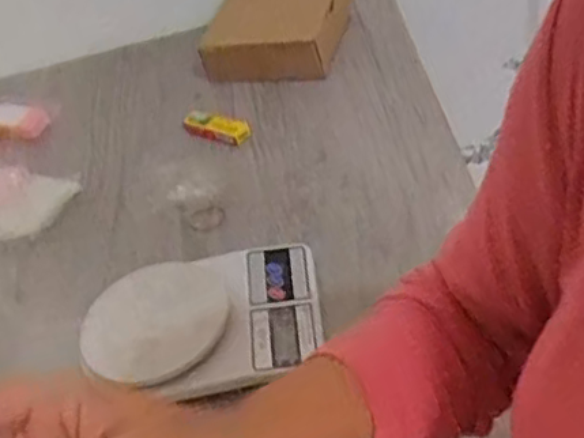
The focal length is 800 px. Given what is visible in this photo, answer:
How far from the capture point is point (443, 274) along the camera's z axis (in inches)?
16.24

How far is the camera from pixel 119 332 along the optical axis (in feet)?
2.37

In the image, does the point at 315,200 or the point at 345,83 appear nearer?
the point at 315,200

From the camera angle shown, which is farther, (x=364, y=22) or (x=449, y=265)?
(x=364, y=22)

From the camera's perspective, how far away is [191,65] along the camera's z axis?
1.18 m

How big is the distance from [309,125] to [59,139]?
0.32m

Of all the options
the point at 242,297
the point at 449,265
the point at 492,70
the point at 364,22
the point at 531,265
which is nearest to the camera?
the point at 531,265

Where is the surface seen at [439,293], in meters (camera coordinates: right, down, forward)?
(0.075, 0.038, 0.410)

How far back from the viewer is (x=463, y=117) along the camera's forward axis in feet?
4.78

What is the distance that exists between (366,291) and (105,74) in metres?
0.60

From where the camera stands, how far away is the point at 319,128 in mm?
1026

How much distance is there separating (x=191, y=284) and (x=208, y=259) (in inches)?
1.90

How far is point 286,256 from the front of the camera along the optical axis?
0.79 meters

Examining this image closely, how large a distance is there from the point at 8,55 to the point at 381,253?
2.230 feet

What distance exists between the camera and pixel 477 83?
56.60 inches

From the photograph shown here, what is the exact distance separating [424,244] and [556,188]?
48.9cm

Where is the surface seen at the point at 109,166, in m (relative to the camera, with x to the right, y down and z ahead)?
(-0.229, -0.066, 1.018)

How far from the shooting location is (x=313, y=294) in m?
0.76

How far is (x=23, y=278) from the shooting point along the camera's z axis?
2.801ft

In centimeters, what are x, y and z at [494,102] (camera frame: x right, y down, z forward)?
(37.3, -21.4, 146.5)

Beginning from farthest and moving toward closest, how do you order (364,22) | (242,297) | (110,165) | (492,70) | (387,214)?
(492,70) → (364,22) → (110,165) → (387,214) → (242,297)

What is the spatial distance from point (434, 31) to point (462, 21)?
59mm

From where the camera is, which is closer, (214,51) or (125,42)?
(214,51)
